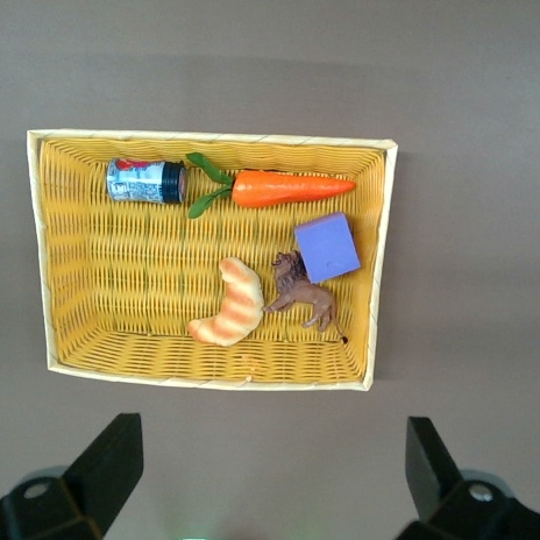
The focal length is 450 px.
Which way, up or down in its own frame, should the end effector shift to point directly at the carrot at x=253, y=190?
up

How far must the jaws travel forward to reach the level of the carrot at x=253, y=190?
36.2 centimeters

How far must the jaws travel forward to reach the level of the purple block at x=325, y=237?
34.3 centimeters

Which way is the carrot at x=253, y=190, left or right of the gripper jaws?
left

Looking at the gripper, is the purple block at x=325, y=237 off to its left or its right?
right

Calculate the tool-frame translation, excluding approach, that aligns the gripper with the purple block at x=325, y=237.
right by 3.2 centimeters / up by 4.8 centimeters

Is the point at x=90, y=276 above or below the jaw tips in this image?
above

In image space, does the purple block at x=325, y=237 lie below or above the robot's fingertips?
above

